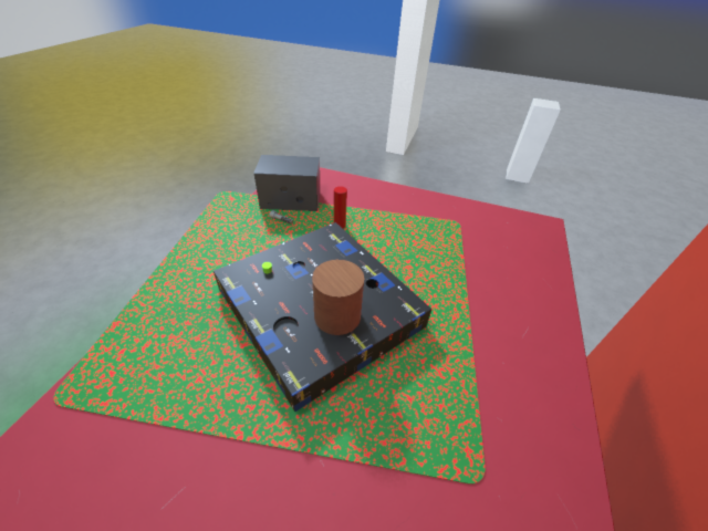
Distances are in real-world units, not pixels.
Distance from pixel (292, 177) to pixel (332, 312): 27.9 cm
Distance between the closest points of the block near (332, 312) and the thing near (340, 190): 2.6 cm
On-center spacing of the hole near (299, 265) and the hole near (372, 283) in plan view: 9.5 cm
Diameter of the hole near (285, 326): 2.7 cm
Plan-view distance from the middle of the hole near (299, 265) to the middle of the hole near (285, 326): 9.4 cm
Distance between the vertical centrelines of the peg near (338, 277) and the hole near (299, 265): 9.3 cm
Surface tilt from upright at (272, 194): 0 degrees
